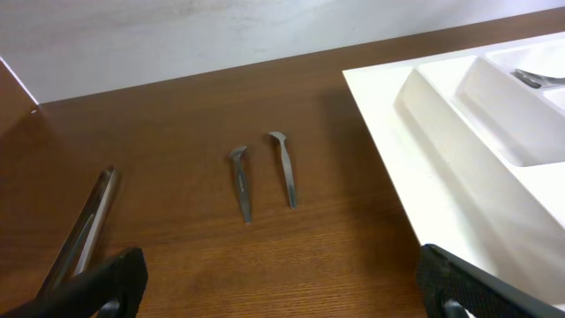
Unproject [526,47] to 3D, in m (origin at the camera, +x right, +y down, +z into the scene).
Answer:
(0.310, -0.144, 0.362)

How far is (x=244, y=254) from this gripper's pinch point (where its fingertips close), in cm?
18.2

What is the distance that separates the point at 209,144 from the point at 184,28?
11.13 inches

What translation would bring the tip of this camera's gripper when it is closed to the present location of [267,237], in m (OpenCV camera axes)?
(-0.014, 0.041, 0.180)

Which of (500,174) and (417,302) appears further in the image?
(500,174)

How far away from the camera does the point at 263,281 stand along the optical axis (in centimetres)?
24.3

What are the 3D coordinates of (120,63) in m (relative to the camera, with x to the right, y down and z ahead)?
(-0.333, -0.197, 0.580)

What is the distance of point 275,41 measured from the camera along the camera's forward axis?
1.868 ft

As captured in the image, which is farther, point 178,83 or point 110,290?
point 178,83

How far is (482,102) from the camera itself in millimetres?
360

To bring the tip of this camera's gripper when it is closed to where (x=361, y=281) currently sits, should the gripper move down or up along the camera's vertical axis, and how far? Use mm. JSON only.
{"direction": "down", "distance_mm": 64}

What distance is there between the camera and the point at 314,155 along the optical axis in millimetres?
351

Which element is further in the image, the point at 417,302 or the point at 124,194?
the point at 124,194

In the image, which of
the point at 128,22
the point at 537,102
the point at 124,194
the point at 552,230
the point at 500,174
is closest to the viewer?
the point at 552,230

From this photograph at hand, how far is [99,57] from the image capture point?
572 millimetres

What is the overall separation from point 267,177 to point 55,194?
29.0 cm

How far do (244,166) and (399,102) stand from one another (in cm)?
22.9

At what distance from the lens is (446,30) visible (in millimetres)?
558

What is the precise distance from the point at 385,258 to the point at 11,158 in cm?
58.8

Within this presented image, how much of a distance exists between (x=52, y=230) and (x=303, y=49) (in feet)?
1.654

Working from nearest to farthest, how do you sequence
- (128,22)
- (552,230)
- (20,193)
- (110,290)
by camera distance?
1. (110,290)
2. (552,230)
3. (20,193)
4. (128,22)

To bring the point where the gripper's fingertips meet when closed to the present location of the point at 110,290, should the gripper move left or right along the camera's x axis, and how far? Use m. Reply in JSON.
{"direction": "left", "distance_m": 0.046}

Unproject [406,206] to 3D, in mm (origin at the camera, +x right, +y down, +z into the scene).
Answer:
(93, 35, 217)

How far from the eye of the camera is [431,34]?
559 mm

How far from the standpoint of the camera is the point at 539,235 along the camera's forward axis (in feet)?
0.671

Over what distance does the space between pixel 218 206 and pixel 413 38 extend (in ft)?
1.630

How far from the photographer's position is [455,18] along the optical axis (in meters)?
0.557
